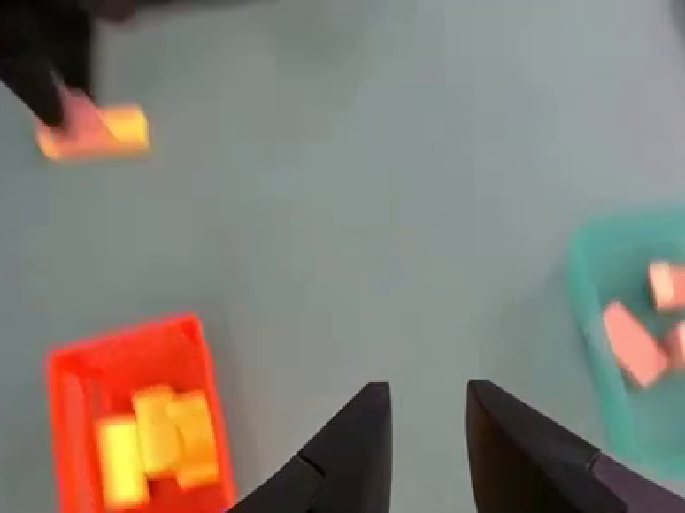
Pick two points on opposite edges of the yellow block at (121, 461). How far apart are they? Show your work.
Real size ≈ 6.4 cm
Opposite edges: (117, 417), (127, 507)
Size in the image = sqrt((127 - 117)^2 + (507 - 417)^2) = 91 px
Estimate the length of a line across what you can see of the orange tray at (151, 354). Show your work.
Real size ≈ 11.6 cm
Opposite edges: (54, 440), (222, 417)
Size in the image = sqrt((222 - 54)^2 + (440 - 417)^2) = 170 px
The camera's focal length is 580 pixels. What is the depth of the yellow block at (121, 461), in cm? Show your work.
Distance = focal length * real size / size in the image = 580 * 6.4 / 91 = 40.8 cm
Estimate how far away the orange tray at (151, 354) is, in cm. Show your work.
Distance = focal length * real size / size in the image = 580 * 11.6 / 170 = 39.6 cm
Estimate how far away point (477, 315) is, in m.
0.465
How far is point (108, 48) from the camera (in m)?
0.553
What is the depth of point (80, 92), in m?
0.376
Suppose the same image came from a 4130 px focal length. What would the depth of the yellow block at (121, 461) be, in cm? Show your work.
Distance = focal length * real size / size in the image = 4130 * 6.4 / 91 = 290.5 cm
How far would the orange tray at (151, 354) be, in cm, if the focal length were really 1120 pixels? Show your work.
Distance = focal length * real size / size in the image = 1120 * 11.6 / 170 = 76.4 cm
